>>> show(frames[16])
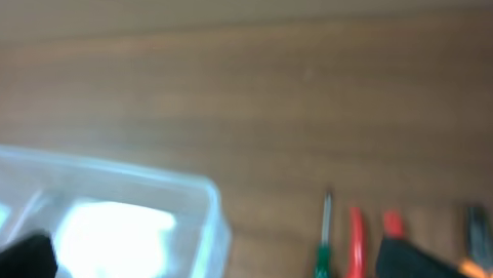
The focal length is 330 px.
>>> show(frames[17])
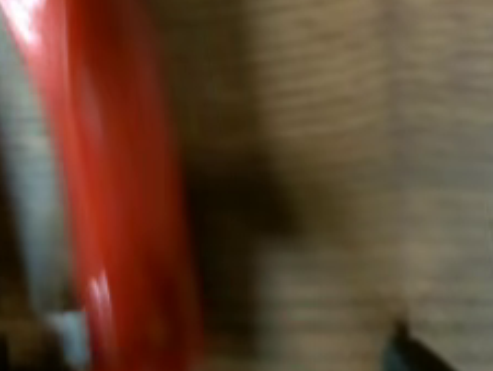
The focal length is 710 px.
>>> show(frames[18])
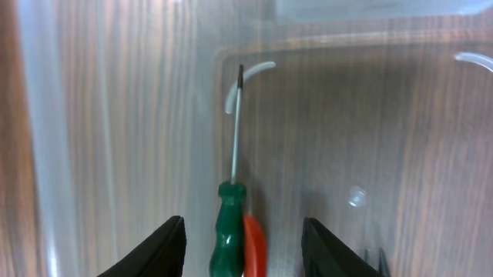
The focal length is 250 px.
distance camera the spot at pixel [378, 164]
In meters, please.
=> 0.135 m
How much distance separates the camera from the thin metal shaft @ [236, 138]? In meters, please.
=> 0.146 m
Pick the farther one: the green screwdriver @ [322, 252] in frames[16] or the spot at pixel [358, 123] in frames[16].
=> the spot at pixel [358, 123] in frames[16]
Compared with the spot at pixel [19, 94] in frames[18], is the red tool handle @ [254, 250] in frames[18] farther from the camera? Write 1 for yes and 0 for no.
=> 0
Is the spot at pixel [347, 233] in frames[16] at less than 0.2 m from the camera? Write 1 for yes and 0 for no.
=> 0
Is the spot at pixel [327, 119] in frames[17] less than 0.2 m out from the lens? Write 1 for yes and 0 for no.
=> 1
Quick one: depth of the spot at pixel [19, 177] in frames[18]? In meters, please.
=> 0.174 m
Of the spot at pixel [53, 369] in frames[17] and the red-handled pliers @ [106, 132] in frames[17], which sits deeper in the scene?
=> the spot at pixel [53, 369] in frames[17]
